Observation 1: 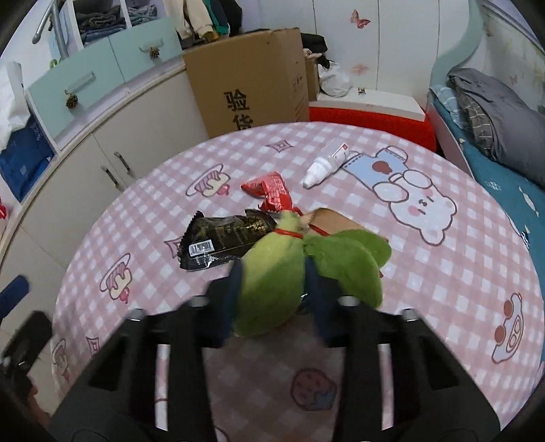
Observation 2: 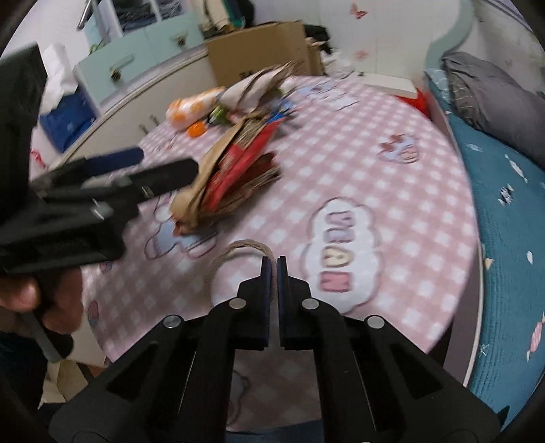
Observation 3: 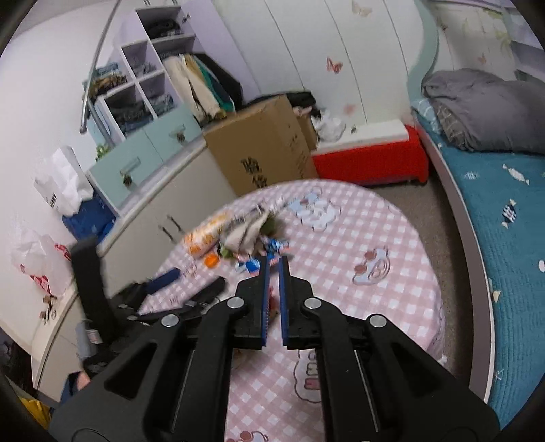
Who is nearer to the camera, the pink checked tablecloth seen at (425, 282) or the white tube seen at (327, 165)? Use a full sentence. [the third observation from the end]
Between the pink checked tablecloth seen at (425, 282) and the white tube seen at (327, 165), the one more in the foreground is the pink checked tablecloth.
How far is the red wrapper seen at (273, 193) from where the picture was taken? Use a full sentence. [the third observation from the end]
Judging by eye, the red wrapper seen at (273, 193) is 168mm from the camera.
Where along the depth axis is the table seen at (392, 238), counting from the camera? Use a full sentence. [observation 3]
The camera is separated from the table seen at (392, 238) by 278mm.
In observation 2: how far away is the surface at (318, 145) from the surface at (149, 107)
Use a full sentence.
The actual distance between the surface at (149, 107) and the surface at (318, 145) is close to 864mm.
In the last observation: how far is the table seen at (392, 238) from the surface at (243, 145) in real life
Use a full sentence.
The distance of the surface at (243, 145) from the table seen at (392, 238) is about 948mm.
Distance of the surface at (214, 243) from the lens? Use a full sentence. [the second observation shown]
The range from the camera to the surface at (214, 243) is 177mm.
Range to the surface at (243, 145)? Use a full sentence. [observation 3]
The camera sees the surface at (243, 145) at a depth of 1074mm.
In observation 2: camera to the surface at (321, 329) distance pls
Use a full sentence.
Judging by eye, the surface at (321, 329) is 63mm from the camera.
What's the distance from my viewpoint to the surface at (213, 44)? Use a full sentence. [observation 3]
The surface at (213, 44) sits 1217mm from the camera.
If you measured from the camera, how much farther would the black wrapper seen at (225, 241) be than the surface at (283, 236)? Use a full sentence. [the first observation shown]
How much farther the black wrapper seen at (225, 241) is than the surface at (283, 236) from the camera: 33mm.
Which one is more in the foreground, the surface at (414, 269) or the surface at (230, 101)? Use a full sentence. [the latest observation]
Of the surface at (414, 269) and the surface at (230, 101), the lower depth value goes to the surface at (414, 269).
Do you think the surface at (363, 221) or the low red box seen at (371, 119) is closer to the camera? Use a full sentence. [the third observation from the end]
In the depth comparison of the surface at (363, 221) and the low red box seen at (371, 119), the closer one is the surface at (363, 221).
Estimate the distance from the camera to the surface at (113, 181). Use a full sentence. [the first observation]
From the lens, the surface at (113, 181) is about 569mm away.
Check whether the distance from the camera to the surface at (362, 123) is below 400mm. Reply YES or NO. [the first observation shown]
NO
